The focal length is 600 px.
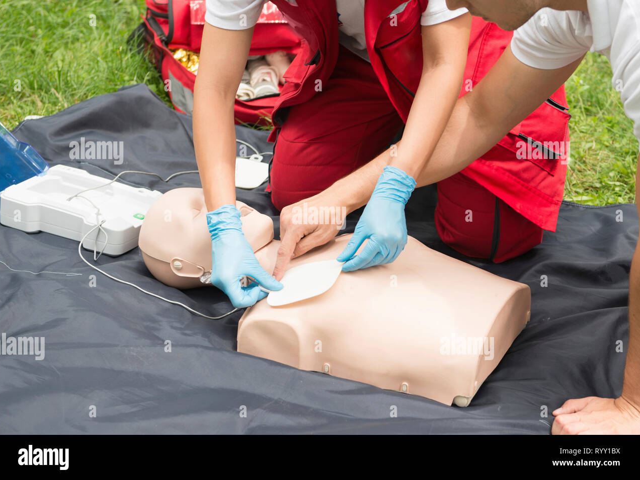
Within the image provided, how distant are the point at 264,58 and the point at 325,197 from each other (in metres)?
1.57

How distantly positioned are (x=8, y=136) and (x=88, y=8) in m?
1.81

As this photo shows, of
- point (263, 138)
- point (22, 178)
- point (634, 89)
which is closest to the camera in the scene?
point (634, 89)

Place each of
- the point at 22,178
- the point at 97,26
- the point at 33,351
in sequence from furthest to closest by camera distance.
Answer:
the point at 97,26 → the point at 22,178 → the point at 33,351

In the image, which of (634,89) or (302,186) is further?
(302,186)

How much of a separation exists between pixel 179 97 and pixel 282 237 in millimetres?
1406

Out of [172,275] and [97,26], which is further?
[97,26]

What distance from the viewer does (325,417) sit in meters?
1.14

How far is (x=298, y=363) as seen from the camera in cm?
128

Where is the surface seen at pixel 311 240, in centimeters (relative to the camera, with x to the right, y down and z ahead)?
(-2, 0, 142)

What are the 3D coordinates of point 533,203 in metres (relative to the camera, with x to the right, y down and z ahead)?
(0.60, -0.10, 1.71)

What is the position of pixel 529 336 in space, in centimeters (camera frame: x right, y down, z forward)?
(50, 23, 144)

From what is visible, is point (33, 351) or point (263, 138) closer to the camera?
point (33, 351)

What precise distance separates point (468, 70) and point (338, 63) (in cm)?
41

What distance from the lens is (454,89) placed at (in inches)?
57.3

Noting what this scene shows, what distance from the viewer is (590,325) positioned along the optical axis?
1413mm

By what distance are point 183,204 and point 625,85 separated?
1.02 meters

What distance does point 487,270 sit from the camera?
5.70 feet

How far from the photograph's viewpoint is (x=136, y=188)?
1.87m

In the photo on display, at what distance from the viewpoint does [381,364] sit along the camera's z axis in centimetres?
123

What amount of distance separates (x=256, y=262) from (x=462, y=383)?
518 millimetres

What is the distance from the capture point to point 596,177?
2.39m
